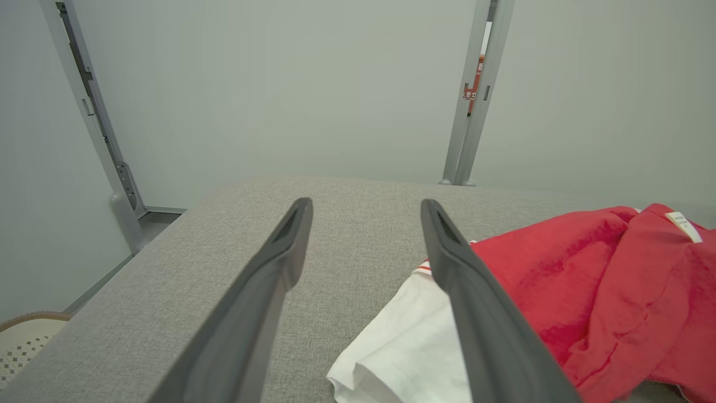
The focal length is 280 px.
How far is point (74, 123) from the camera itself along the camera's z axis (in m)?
0.52

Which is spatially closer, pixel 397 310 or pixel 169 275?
pixel 397 310

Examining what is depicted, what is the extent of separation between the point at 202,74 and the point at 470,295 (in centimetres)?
81.7

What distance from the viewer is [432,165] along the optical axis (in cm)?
76.5

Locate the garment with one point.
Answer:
[587,291]

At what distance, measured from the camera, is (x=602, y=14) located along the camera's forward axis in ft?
1.86

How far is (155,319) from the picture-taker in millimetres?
230

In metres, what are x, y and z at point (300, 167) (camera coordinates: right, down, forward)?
(-0.164, -0.075, 0.792)

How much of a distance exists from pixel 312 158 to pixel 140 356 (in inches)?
24.41

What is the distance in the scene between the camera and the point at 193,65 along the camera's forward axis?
0.68 meters

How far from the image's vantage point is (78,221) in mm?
539

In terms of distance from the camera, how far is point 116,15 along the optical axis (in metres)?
0.63

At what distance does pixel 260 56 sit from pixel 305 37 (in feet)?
0.40

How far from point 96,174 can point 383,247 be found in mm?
662

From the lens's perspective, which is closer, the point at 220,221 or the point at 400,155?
the point at 220,221

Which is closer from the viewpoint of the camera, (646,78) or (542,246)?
(542,246)

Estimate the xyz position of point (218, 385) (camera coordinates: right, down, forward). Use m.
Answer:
(-0.027, 0.038, 0.052)

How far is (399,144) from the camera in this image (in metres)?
0.74
